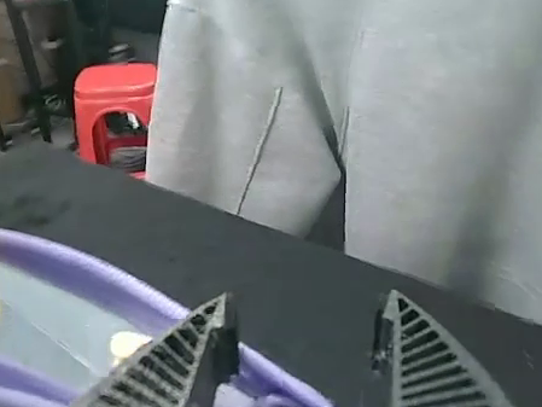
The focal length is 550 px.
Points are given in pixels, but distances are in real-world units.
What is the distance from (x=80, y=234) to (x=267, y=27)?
249mm

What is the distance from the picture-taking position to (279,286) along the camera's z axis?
41.7cm

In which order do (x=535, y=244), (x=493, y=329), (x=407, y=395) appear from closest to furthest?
(x=407, y=395) → (x=493, y=329) → (x=535, y=244)

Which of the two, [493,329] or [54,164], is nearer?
[493,329]

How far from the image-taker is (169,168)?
563mm

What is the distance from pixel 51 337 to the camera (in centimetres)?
39.4

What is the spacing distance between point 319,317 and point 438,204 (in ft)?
0.634

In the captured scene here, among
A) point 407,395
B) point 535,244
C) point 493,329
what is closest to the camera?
point 407,395

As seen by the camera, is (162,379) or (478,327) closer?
(162,379)

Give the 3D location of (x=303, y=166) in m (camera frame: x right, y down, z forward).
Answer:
(0.032, -0.037, 0.541)

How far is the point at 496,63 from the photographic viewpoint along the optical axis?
435 millimetres

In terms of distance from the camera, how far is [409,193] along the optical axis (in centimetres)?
51.7

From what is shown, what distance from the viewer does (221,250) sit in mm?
457

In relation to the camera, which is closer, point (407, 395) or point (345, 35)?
point (407, 395)

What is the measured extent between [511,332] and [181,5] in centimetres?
38.1

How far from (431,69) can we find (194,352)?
15.57 inches

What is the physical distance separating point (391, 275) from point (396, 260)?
14.6 cm

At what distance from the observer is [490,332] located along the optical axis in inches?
14.51

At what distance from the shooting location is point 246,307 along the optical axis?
40.3 centimetres

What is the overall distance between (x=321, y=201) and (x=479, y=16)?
22.6cm

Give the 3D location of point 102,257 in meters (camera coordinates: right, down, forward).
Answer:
(-0.142, 0.046, 0.461)

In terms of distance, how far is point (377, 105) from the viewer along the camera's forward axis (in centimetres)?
48.0

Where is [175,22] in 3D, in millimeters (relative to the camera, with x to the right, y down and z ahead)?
(-87, -165, 504)
